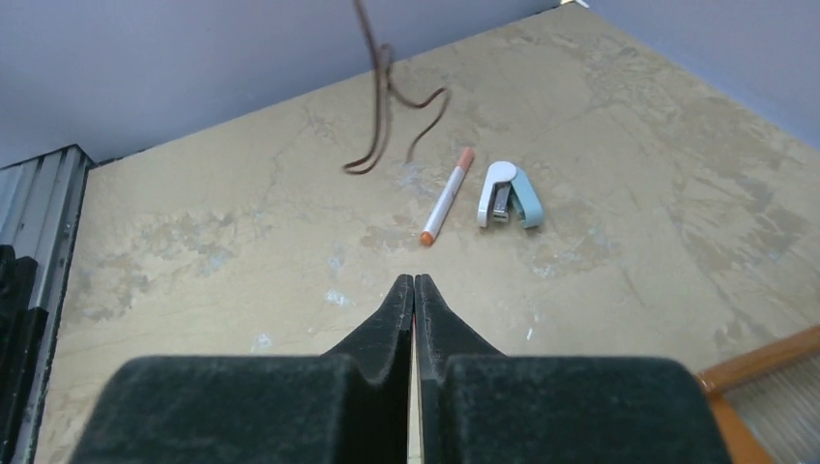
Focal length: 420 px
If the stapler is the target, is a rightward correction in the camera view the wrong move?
no

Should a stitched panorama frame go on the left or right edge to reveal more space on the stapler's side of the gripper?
right

